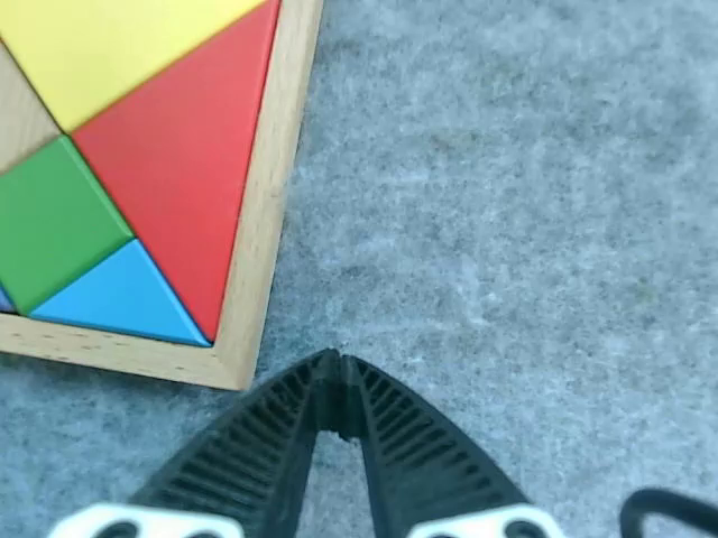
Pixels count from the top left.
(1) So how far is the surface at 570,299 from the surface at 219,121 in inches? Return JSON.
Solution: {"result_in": 4.1}
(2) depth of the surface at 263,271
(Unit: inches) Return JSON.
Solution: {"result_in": 5.1}
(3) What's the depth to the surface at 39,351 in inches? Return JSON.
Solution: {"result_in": 5.0}
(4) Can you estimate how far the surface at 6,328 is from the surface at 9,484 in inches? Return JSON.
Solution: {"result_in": 1.6}
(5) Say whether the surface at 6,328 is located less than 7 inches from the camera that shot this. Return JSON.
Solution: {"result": true}
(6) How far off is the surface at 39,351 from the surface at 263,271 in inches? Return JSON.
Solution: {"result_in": 2.3}
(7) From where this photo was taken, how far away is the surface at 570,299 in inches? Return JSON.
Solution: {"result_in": 5.2}
